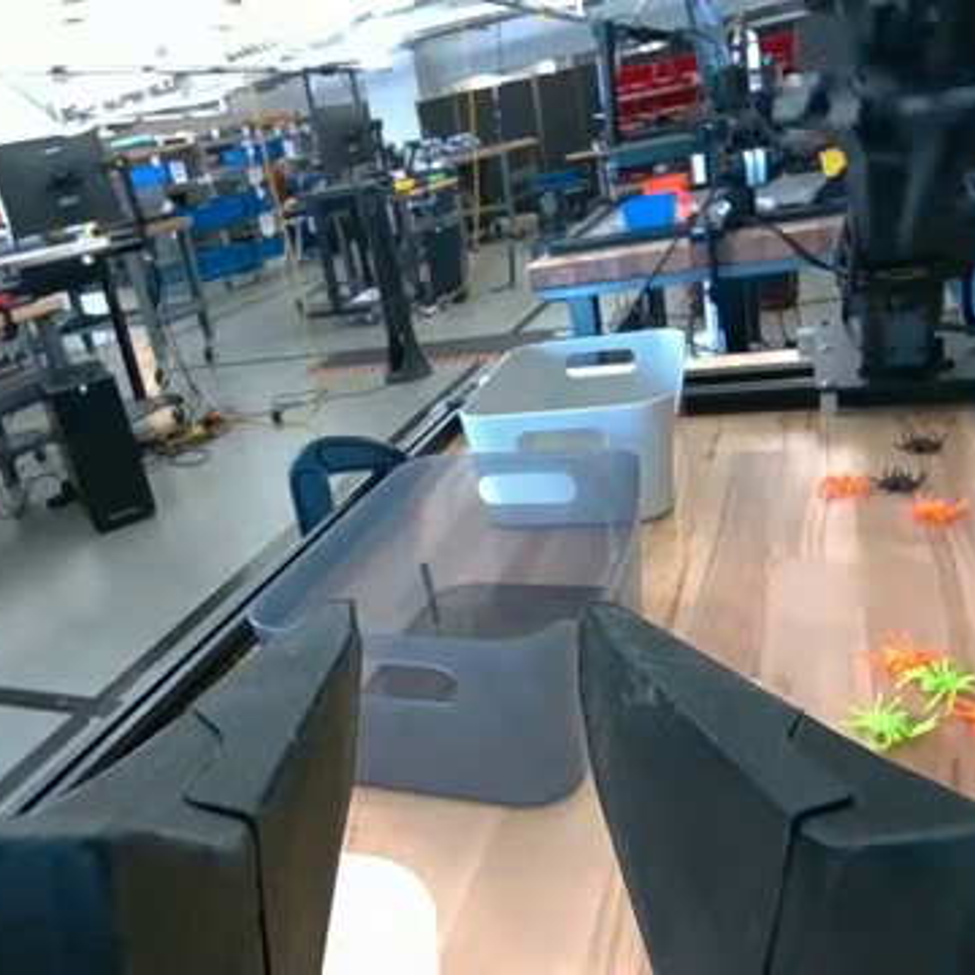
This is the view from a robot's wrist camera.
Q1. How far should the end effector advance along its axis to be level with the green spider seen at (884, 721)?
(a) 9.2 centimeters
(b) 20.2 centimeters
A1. b

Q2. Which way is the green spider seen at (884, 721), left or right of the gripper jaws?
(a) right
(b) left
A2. a

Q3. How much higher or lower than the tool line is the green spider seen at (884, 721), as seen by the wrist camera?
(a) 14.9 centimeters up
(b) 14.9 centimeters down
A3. b

